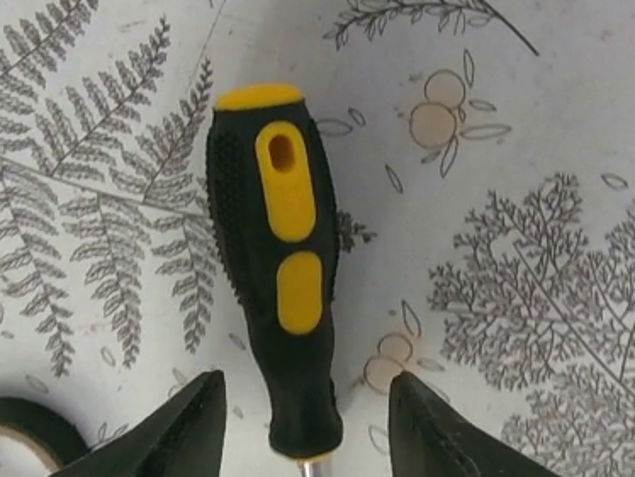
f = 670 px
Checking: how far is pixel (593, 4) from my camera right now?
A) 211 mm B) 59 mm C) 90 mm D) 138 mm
D
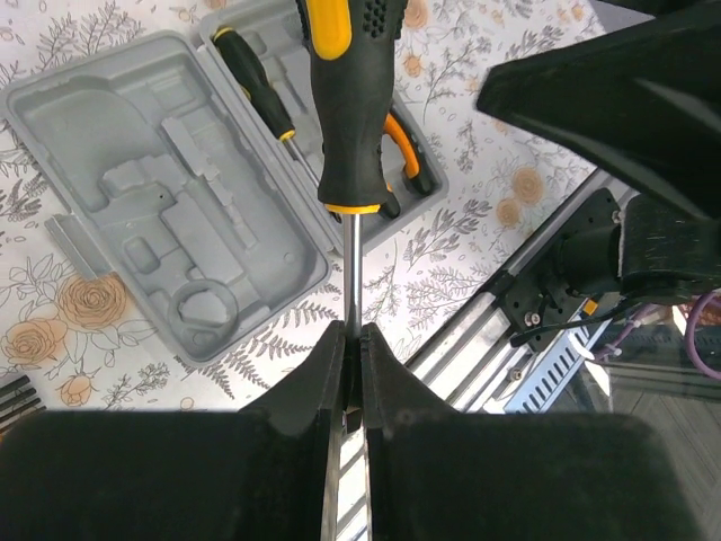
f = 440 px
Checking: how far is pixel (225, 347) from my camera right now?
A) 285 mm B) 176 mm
A
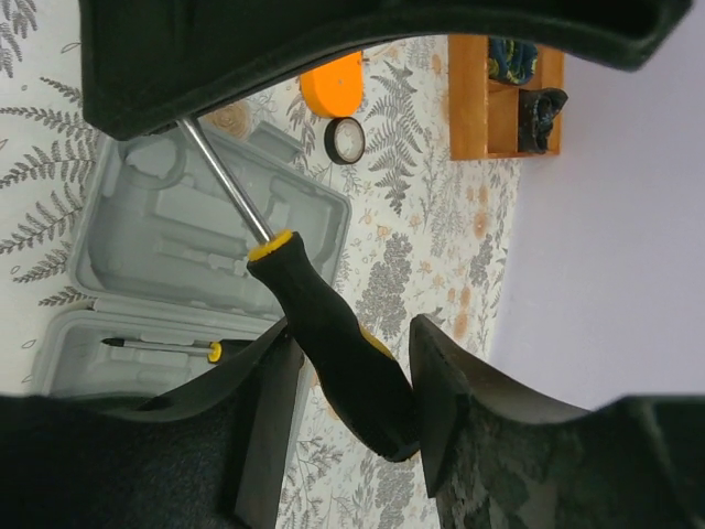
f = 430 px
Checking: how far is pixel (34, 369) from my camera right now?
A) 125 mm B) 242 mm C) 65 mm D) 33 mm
B
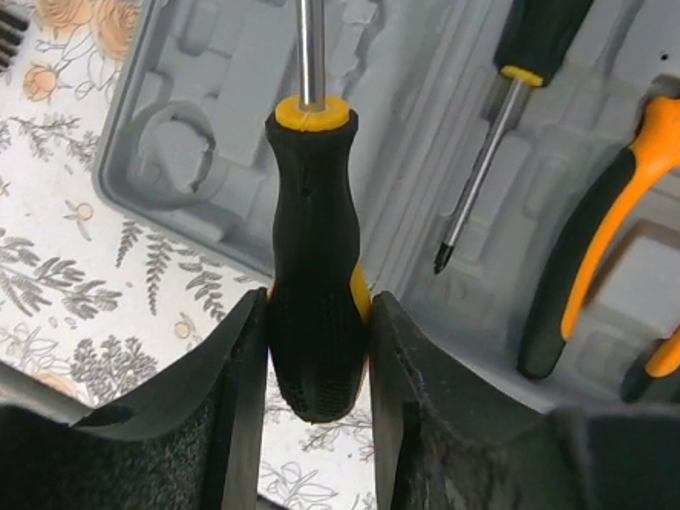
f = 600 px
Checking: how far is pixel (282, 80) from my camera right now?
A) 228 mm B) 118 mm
A
